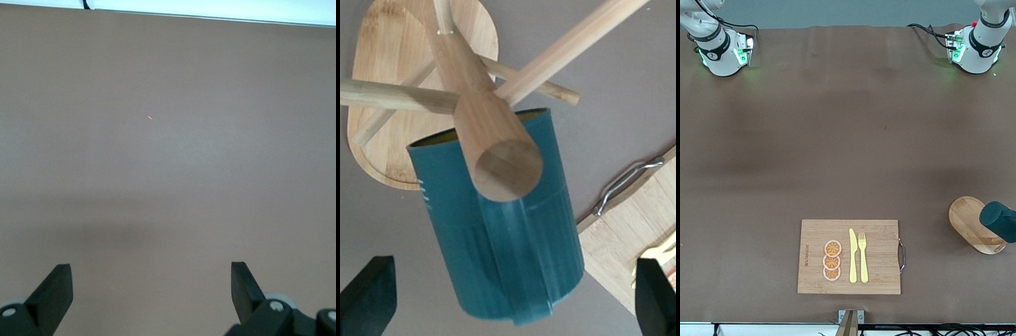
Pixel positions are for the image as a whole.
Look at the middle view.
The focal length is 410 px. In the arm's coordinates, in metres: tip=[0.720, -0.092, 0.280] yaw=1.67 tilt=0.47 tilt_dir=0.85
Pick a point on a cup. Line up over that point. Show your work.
Cup: pixel (507, 238)
Where the gripper would land: (506, 258)
Offset right in the picture ≈ 0.002 m
Offset up in the picture ≈ 0.009 m
Picture right, in the arm's axes = (cos(yaw), sin(yaw)) = (cos(1.67), sin(1.67)) = (-0.099, 0.995)
Picture up, in the arm's axes = (-sin(yaw), cos(yaw)) = (-0.995, -0.099)
Move = offset right × picture right + offset up × picture up = 0.002 × (-0.099, 0.995) + 0.009 × (-0.995, -0.099) = (-0.009, 0.001) m
Goal = tip + move = (0.720, -0.092) + (-0.009, 0.001) = (0.711, -0.091) m
Distance to move = √((-0.009)² + 0.001²) = 0.009 m
Lined up before moving (within 0.02 m)? 0.009 < 0.02, so yes
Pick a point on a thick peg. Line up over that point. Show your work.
Thick peg: pixel (490, 133)
Where the gripper would land: (506, 258)
Offset right in the picture ≈ -0.005 m
Offset up in the picture ≈ 0.067 m
Picture right, in the arm's axes = (cos(yaw), sin(yaw)) = (cos(1.67), sin(1.67)) = (-0.099, 0.995)
Picture up, in the arm's axes = (-sin(yaw), cos(yaw)) = (-0.995, -0.099)
Move = offset right × picture right + offset up × picture up = -0.005 × (-0.099, 0.995) + 0.067 × (-0.995, -0.099) = (-0.066, -0.012) m
Goal = tip + move = (0.720, -0.092) + (-0.066, -0.012) = (0.654, -0.104) m
Distance to move = √((-0.066)² + (-0.012)²) = 0.067 m
Lined up before moving (within 0.02 m)? 0.067 ≥ 0.02, so no
